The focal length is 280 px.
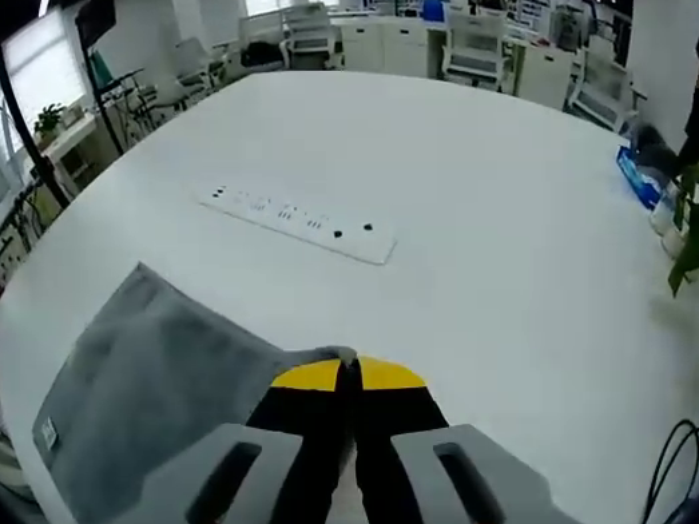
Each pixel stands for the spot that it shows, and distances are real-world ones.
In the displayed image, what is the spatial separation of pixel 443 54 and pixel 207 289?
269.0cm

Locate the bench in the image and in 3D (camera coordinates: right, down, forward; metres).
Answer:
(487, 255), at (0.148, -0.004, 0.280)

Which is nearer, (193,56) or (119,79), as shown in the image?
(119,79)

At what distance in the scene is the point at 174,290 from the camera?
0.916ft

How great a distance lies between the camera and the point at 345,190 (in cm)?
36.1

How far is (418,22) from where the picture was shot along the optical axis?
1.871 m

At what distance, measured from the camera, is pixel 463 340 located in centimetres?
23.0

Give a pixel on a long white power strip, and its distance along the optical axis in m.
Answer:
[300,218], 0.336 m

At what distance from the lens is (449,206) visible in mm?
330

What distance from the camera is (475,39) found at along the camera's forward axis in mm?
1535

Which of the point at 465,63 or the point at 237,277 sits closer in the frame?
the point at 237,277

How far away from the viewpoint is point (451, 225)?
0.311 m

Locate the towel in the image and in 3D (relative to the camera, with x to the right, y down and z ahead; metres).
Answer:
[153,389], at (-0.187, 0.130, 0.206)

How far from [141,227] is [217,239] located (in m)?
0.166

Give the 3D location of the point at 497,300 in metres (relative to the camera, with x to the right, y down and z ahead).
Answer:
(0.145, 0.040, 0.249)

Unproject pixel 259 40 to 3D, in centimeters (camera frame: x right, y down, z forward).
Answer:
(-78.7, -194.6, 184.8)

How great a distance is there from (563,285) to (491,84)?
2.271 m

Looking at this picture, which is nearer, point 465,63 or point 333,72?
point 333,72

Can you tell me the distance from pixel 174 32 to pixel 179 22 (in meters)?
0.452

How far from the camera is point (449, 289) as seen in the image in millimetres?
261
